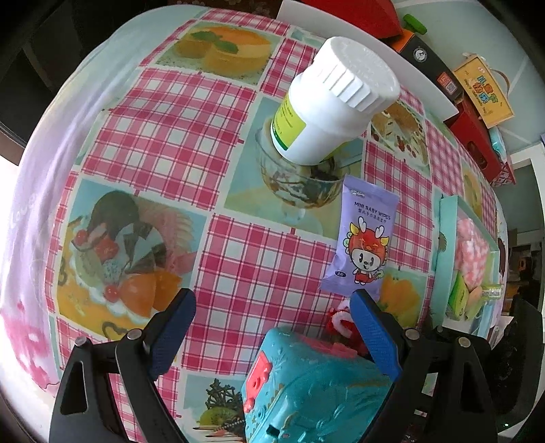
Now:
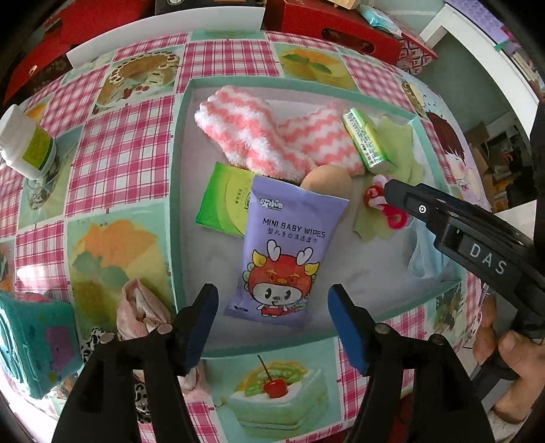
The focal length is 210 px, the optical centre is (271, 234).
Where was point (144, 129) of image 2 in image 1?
[419, 204]
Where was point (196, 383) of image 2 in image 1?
hidden
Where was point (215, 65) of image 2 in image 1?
[443, 165]
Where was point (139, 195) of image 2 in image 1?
[417, 265]
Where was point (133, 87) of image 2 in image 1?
[403, 140]
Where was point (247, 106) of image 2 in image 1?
[478, 246]
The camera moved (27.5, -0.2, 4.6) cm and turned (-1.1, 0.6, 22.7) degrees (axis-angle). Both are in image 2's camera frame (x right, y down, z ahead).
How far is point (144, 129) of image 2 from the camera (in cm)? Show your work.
In image 1: (419, 204)
Lens distortion: too large to triangulate
Depth by eye ≈ 16.0 cm
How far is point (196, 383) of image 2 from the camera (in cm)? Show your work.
In image 1: hidden, so can't triangulate
Depth by eye ≈ 11.9 cm
